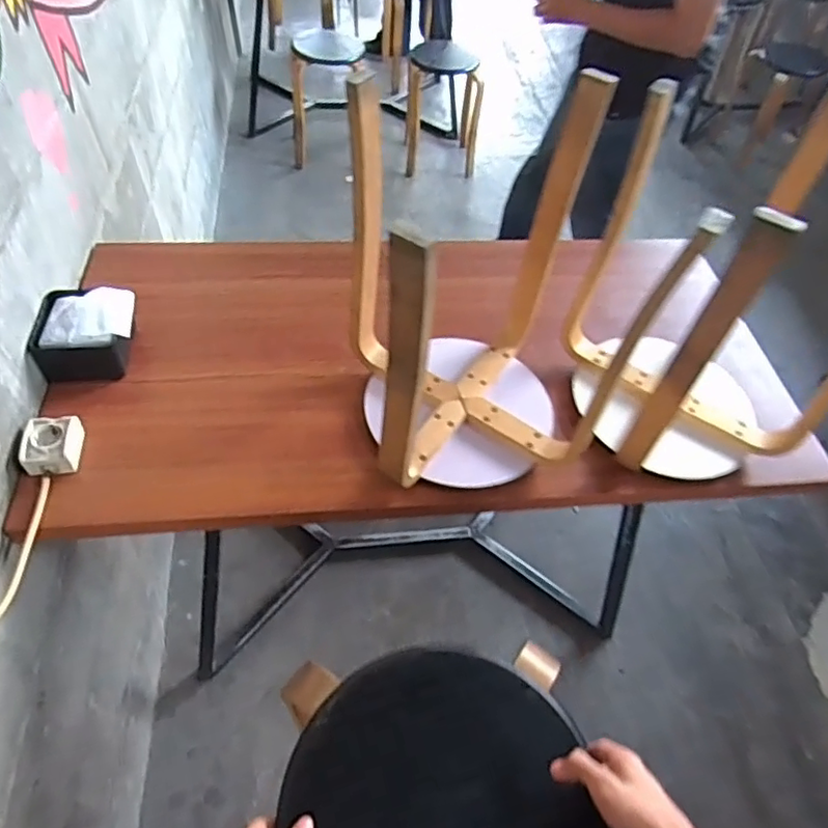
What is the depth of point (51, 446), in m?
0.832
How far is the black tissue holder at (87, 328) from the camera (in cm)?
96.5
